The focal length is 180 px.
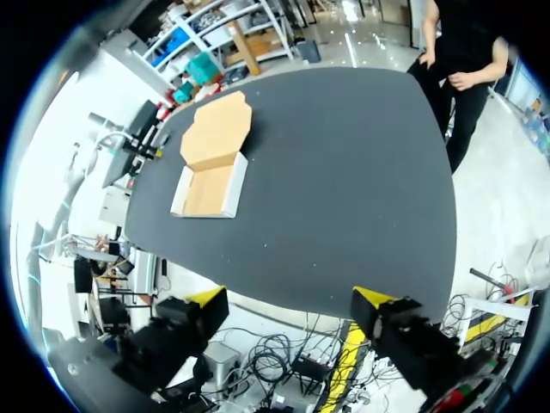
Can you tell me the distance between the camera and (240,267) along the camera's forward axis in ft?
1.132

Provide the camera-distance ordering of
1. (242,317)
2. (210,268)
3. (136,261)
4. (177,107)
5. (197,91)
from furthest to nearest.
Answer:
(177,107)
(197,91)
(136,261)
(242,317)
(210,268)

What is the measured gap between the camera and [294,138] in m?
0.383

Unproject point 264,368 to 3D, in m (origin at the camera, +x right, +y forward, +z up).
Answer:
(-0.143, 0.826, -0.905)

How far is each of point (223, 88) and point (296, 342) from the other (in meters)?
3.079

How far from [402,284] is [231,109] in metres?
0.527

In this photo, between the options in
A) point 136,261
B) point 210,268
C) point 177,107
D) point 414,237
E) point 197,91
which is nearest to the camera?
point 414,237

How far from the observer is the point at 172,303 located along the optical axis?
0.200ft

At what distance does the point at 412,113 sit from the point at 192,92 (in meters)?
3.073

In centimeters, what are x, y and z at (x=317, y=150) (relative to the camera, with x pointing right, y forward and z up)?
(6.3, 35.5, 14.9)

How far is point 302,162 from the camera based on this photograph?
35.9 centimetres

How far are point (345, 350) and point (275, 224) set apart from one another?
2.989 ft

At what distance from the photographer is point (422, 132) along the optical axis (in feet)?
0.931

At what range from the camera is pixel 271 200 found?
359 millimetres

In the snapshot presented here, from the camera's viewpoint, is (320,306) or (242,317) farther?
(242,317)

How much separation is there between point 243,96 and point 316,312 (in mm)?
505

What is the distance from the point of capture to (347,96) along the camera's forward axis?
1.220 feet

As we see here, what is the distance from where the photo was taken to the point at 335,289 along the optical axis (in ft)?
0.908

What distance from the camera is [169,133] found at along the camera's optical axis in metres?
0.647

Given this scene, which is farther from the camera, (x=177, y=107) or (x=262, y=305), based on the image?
(x=177, y=107)

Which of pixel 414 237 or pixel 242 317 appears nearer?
pixel 414 237

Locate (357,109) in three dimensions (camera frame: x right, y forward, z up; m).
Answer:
(0.168, 0.351, 0.269)

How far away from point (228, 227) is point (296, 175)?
18.2 centimetres
